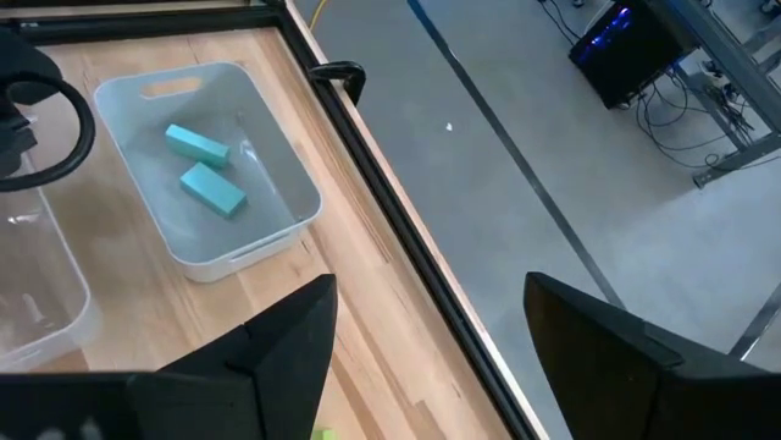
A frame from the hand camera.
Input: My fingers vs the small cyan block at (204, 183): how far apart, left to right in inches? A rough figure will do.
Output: left by 8 inches
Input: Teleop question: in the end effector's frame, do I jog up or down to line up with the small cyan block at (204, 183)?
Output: down
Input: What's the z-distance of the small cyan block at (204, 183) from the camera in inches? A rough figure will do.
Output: 16 inches
